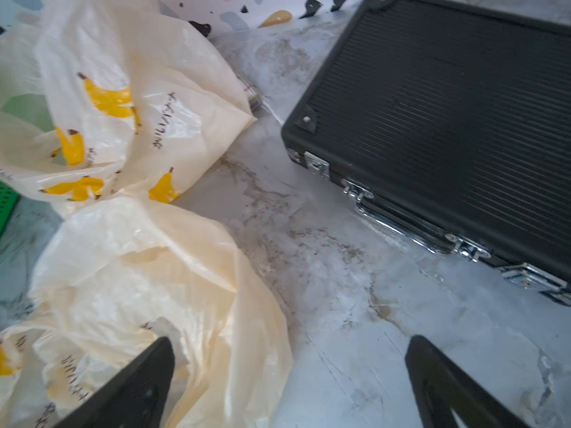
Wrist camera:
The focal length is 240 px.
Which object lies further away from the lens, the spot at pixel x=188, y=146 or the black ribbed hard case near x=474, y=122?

the spot at pixel x=188, y=146

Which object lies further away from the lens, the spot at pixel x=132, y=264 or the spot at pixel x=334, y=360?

the spot at pixel x=334, y=360

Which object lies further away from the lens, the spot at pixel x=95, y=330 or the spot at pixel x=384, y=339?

the spot at pixel x=384, y=339

